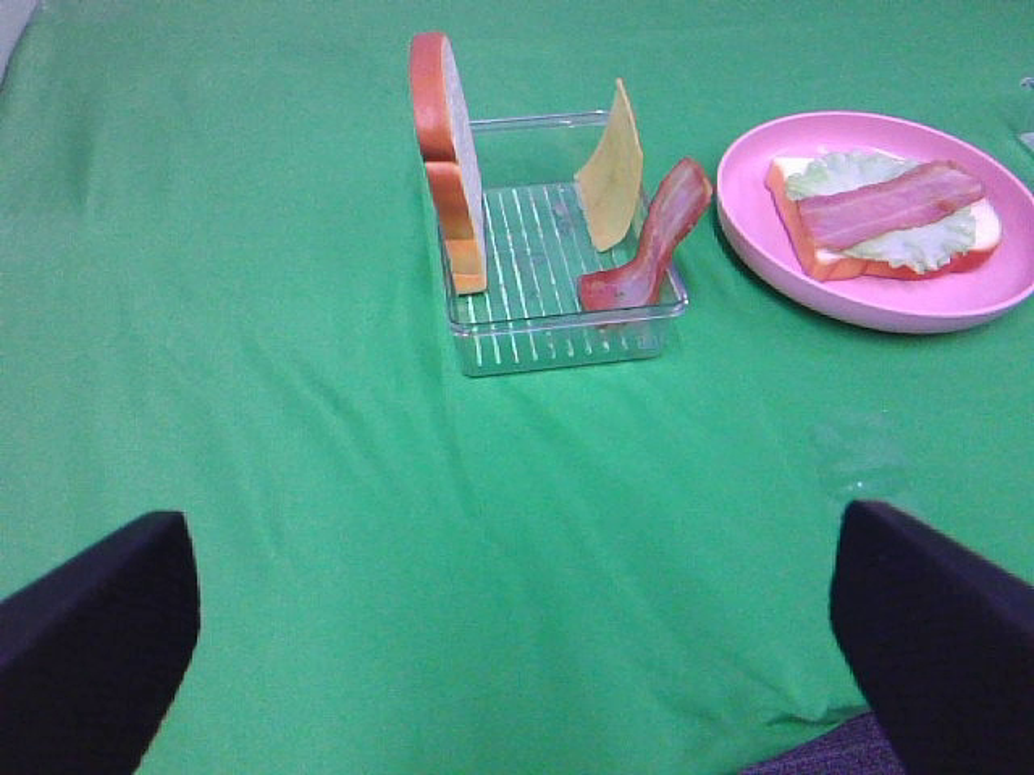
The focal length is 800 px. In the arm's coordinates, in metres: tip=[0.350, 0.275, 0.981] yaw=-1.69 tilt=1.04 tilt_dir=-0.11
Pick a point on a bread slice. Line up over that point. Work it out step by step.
Bread slice: at (824, 265)
Where the gripper would land: below the picture
Offset right in the picture ≈ 0.197 m
Offset up in the picture ≈ 0.304 m
Picture right, in the arm's axes = (cos(yaw), sin(yaw)) = (cos(-1.69), sin(-1.69)) = (-0.119, -0.993)
Picture up, in the arm's axes = (-sin(yaw), cos(yaw)) = (0.993, -0.119)
Move = offset right × picture right + offset up × picture up = 0.197 × (-0.119, -0.993) + 0.304 × (0.993, -0.119) = (0.278, -0.232) m
New position = tip + move = (0.350, 0.275) + (0.278, -0.232) = (0.628, 0.043) m
Distance to move = √(0.278² + (-0.232)²) = 0.362 m
Lined up already (within 0.02 m)? 0.362 ≥ 0.02, so no
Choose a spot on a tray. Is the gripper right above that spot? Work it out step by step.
Tray: at (525, 323)
Where the gripper would land: below the picture
Offset right in the picture ≈ 0.010 m
Offset up in the picture ≈ 0.233 m
Picture right, in the arm's axes = (cos(yaw), sin(yaw)) = (cos(-1.69), sin(-1.69)) = (-0.119, -0.993)
Picture up, in the arm's axes = (-sin(yaw), cos(yaw)) = (0.993, -0.119)
Move = offset right × picture right + offset up × picture up = 0.010 × (-0.119, -0.993) + 0.233 × (0.993, -0.119) = (0.230, -0.038) m
New position = tip + move = (0.350, 0.275) + (0.230, -0.038) = (0.580, 0.237) m
Distance to move = √(0.230² + (-0.038)²) = 0.233 m
Lined up (within 0.02 m)? 0.233 ≥ 0.02, so no
